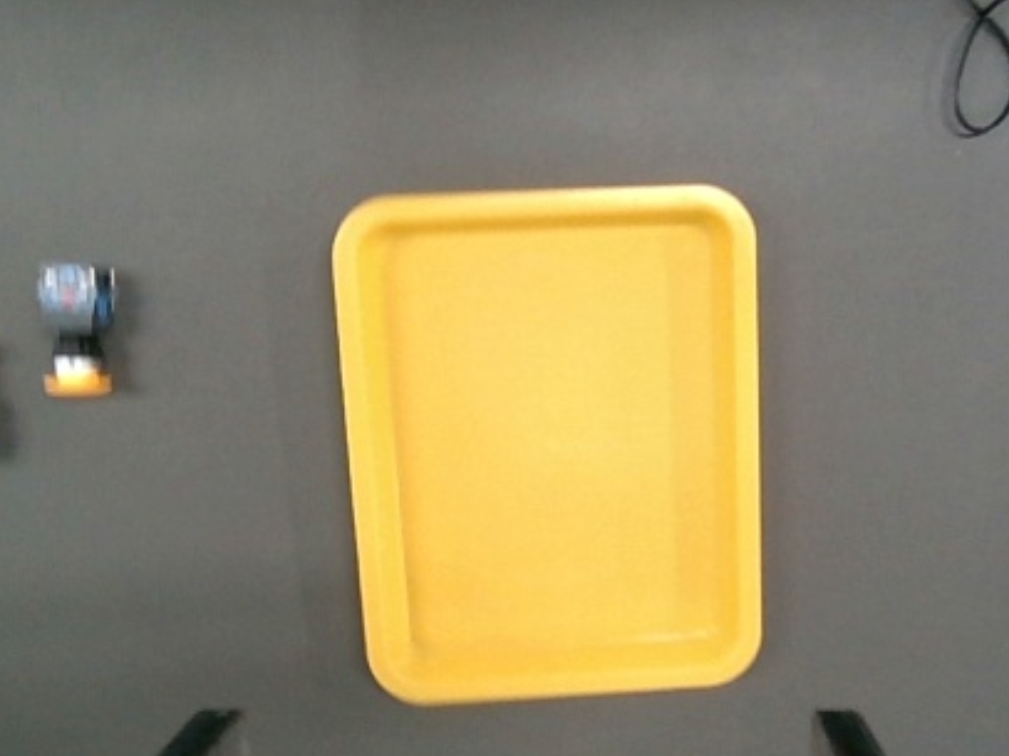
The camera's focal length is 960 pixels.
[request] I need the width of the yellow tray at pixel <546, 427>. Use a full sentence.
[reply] To fit around the yellow tray at pixel <546, 427>, the fingers should spread 26.7 cm.
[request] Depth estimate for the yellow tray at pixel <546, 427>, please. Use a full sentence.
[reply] The yellow tray at pixel <546, 427> sits 64.8 cm from the camera.
